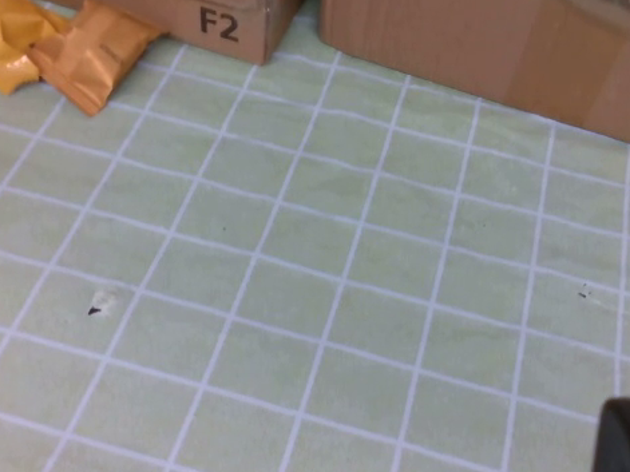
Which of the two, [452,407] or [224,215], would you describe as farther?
[224,215]

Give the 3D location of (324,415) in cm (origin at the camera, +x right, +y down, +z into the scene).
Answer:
(0.4, 8.5, 38.4)

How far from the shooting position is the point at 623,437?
0.338ft

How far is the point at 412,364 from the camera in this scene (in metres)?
0.405

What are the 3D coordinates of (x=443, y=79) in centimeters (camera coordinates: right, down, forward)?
(8.4, -10.2, 53.0)

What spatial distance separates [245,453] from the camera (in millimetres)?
369

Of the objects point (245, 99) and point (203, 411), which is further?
point (245, 99)

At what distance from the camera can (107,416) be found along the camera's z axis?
375mm

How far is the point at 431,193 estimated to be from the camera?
0.477 meters

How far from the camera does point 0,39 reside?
0.493 meters

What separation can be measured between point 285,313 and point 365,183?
103 mm

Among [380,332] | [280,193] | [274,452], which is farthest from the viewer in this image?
[280,193]

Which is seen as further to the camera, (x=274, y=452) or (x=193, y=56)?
(x=193, y=56)

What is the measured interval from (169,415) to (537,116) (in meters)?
0.303

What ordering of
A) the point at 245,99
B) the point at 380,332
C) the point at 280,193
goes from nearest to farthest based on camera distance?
the point at 380,332 → the point at 280,193 → the point at 245,99

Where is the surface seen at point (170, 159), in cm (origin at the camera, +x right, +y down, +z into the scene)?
(-8.4, -4.4, 47.6)

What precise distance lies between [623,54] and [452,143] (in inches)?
4.31

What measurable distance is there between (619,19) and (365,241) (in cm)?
18.6

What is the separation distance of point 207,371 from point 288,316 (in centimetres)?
5.0

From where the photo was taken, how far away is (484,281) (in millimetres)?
440

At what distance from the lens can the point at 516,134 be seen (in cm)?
51.4

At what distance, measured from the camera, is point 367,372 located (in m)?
0.400

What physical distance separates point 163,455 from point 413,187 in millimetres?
212
